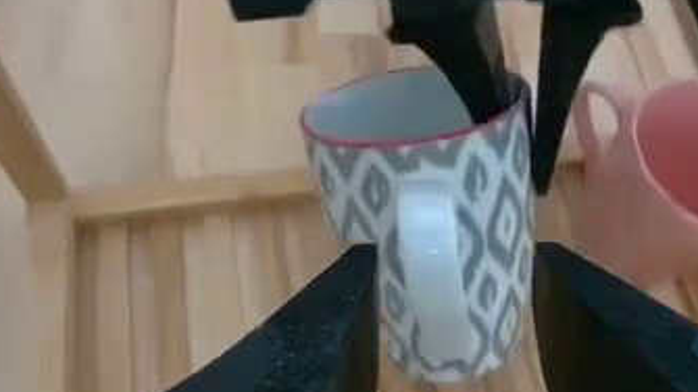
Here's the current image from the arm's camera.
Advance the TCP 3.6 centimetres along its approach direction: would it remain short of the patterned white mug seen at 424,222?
Yep.
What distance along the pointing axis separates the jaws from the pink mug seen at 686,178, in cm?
26 centimetres.
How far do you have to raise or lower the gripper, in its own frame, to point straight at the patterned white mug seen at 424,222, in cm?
4 centimetres down.
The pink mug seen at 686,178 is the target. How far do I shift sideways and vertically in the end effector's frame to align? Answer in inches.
6 inches to the right, 4 inches down.
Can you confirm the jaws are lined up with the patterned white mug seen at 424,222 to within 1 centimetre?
Nope.
